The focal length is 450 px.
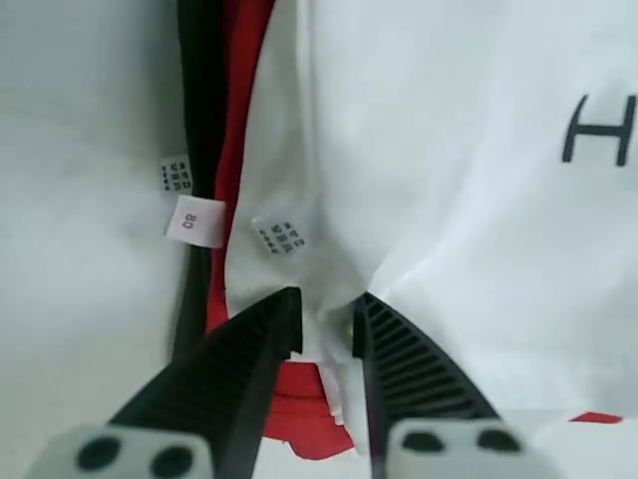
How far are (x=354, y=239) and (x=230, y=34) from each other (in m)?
0.066

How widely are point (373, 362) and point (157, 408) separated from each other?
0.151ft

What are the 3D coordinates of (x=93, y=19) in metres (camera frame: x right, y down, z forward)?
(-0.074, -0.070, 0.142)

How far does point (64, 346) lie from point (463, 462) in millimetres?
150

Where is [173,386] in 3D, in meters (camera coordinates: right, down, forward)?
(-0.031, 0.030, 0.092)

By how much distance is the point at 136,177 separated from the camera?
15.4 cm

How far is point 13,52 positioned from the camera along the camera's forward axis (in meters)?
0.141

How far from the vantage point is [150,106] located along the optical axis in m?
0.150

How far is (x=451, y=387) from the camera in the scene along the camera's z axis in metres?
0.092

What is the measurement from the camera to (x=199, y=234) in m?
0.128

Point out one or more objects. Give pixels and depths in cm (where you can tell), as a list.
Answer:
- white shirt (428, 129)
- black shirt (197, 129): 13.6 cm

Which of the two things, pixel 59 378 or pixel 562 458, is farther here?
pixel 562 458

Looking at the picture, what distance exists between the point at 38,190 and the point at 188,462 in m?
0.121

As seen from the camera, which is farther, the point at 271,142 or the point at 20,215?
the point at 20,215

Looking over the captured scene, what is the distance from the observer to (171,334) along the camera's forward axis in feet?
0.555

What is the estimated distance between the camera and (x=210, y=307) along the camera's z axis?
143 mm

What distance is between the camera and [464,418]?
8.2 centimetres

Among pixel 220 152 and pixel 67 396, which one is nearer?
pixel 220 152
